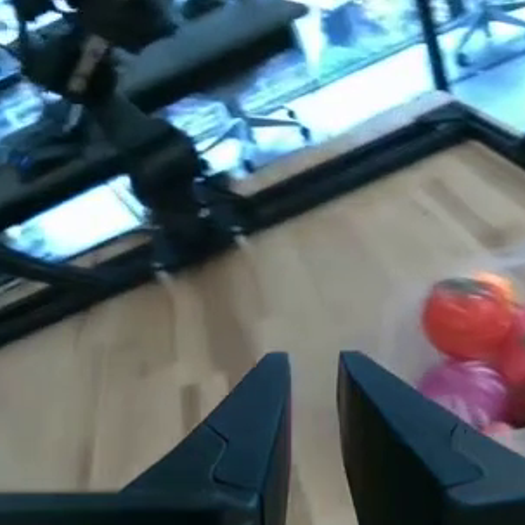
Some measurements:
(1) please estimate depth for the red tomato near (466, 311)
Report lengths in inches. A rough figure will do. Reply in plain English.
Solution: Relative to the camera, the red tomato near (466, 311) sits at a depth of 14 in.
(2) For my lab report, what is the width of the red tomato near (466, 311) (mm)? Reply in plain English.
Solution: The span of the red tomato near (466, 311) from edge to edge is 54 mm.
